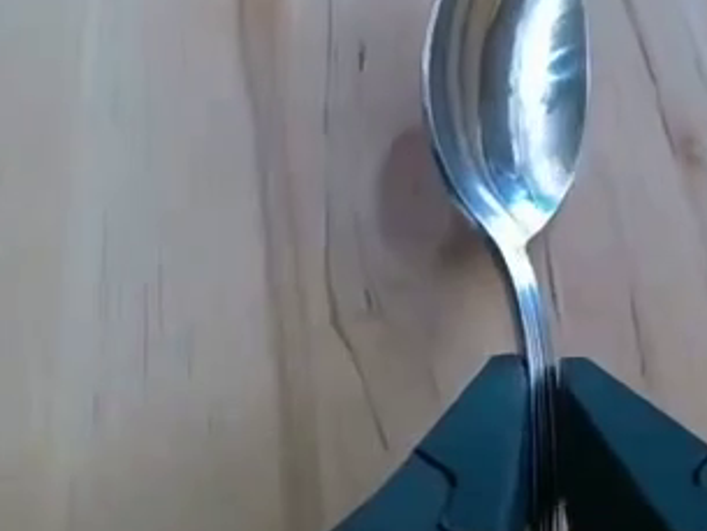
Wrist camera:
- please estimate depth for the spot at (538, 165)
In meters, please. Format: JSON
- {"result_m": 0.115}
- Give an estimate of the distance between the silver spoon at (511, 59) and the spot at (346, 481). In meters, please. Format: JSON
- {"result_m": 0.068}
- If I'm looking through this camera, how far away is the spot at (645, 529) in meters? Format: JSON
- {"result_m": 0.063}
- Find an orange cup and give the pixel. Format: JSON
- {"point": null}
